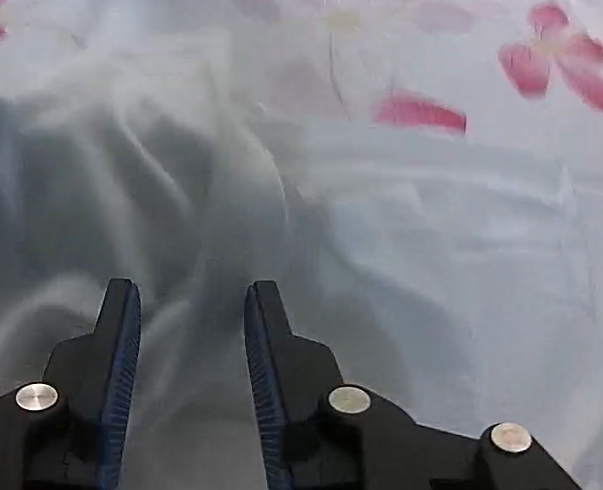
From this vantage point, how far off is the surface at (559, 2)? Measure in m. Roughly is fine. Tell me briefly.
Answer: 0.32 meters.
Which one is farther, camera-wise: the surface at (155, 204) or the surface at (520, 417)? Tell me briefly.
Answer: I think the surface at (520, 417).
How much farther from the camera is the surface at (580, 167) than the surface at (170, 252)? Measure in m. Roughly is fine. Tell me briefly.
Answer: Roughly 0.10 meters farther from the camera.
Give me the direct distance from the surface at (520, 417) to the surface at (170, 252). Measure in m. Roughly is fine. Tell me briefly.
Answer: Approximately 0.12 meters.
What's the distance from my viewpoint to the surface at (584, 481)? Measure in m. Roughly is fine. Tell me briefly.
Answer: Roughly 0.15 meters.
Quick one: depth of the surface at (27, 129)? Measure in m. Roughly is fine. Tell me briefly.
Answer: The surface at (27, 129) sits about 0.13 meters away.
